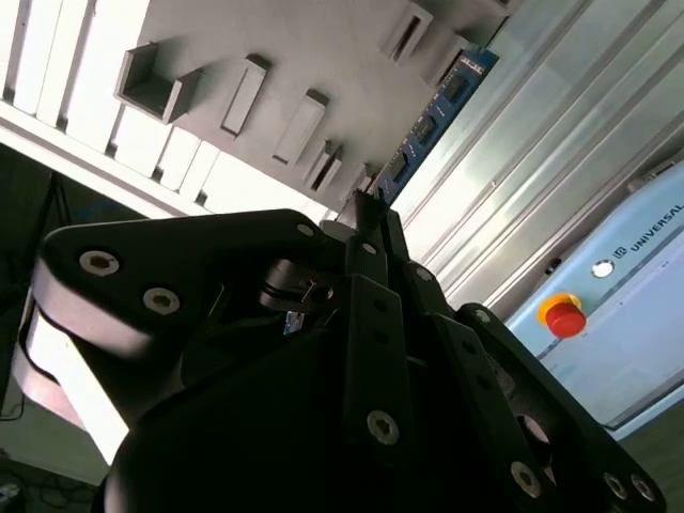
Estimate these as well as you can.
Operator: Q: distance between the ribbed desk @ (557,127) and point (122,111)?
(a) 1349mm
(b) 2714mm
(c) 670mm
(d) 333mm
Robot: (d)
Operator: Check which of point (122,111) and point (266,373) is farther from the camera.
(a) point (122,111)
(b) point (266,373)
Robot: (a)
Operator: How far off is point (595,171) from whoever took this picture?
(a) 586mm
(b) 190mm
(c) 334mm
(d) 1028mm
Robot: (c)
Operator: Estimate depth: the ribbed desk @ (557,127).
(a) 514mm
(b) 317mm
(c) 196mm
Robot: (b)
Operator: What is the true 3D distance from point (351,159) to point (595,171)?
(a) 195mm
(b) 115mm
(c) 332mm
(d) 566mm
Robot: (a)
